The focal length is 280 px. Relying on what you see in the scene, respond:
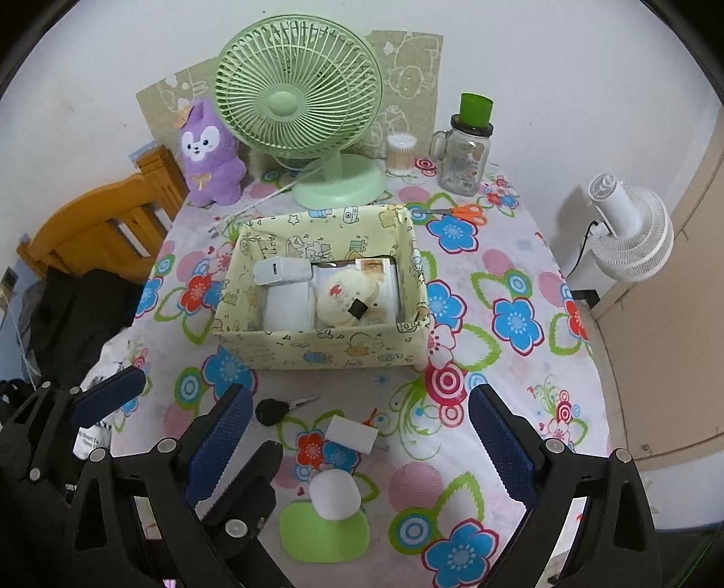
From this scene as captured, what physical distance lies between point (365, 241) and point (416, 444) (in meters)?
0.24

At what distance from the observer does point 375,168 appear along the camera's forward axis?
18.63 inches

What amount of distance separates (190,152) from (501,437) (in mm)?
579

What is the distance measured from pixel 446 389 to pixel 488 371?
0.06 meters

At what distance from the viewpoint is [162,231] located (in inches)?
23.84

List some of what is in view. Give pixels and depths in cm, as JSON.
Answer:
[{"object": "fabric bin", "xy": [317, 348], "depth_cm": 24.5}, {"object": "green flat case", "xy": [324, 529], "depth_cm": 21.6}, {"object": "white round puck", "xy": [335, 493], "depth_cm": 22.2}, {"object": "black car key", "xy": [273, 410], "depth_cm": 28.5}, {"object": "white charger block", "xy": [352, 433], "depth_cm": 24.1}, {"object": "floral cloth", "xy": [521, 371], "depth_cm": 29.4}]

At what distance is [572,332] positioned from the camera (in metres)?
0.31

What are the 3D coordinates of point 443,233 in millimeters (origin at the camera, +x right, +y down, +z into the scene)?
(130, -119, 409)

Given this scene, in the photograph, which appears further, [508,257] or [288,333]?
[508,257]

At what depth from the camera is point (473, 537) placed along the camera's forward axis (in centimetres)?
20.5

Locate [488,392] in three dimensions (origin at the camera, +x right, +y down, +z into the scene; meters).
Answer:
(0.052, 0.033, 0.101)

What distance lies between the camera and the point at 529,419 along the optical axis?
265 millimetres

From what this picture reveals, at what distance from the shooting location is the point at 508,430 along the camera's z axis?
77mm

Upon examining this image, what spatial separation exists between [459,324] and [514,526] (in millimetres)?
261

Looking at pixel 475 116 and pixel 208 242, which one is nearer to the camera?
pixel 475 116

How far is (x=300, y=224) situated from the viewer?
308 millimetres

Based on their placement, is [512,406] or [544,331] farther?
[544,331]

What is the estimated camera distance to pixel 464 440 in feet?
0.86
